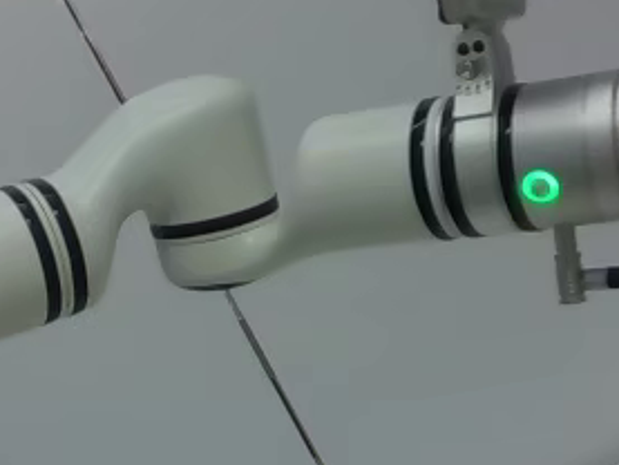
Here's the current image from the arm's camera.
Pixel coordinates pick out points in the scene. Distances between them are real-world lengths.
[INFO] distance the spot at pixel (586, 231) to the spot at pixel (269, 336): 0.235 m
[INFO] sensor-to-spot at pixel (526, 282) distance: 0.936 m
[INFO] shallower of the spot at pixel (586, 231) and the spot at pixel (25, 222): the spot at pixel (25, 222)
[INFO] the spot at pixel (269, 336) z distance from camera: 0.904 m
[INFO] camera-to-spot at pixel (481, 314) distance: 0.930 m
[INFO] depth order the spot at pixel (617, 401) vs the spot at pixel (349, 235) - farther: the spot at pixel (617, 401)
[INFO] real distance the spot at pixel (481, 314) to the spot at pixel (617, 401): 0.116 m
